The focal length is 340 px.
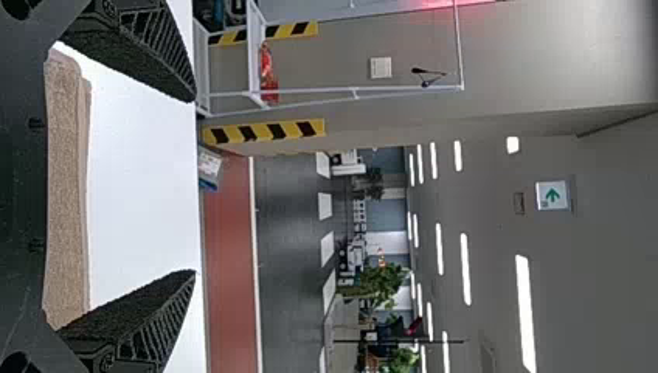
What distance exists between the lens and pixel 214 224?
2508 mm

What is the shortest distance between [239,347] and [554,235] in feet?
9.815

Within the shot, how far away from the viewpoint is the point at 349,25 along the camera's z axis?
208.6cm

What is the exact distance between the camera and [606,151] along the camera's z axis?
2.336 metres

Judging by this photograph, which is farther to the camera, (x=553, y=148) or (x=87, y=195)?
(x=553, y=148)

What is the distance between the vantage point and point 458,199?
657.7 centimetres

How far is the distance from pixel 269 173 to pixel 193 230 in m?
3.437

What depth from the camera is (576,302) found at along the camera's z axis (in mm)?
2796

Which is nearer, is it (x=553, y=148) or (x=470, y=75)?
(x=470, y=75)

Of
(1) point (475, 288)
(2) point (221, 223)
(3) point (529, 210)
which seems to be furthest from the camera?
(1) point (475, 288)

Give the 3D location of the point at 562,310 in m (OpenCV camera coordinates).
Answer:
(2.116, 1.133, 3.017)

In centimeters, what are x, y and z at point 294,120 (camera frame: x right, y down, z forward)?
(-22.0, -40.4, 210.7)

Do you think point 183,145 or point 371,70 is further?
point 371,70

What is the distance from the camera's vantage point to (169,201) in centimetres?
44.0

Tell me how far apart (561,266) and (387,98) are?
7.778 feet

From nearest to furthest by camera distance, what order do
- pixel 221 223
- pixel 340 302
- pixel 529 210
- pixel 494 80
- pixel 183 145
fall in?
pixel 183 145
pixel 494 80
pixel 221 223
pixel 529 210
pixel 340 302

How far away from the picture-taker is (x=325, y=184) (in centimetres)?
792.8

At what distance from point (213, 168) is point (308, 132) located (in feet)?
2.040

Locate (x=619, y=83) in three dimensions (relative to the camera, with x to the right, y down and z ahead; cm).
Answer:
(160.9, -56.4, 184.1)

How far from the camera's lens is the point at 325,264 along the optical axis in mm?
7173

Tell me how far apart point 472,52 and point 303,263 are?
4.103m

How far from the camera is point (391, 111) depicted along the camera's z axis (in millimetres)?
2023

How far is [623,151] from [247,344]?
10.591 ft
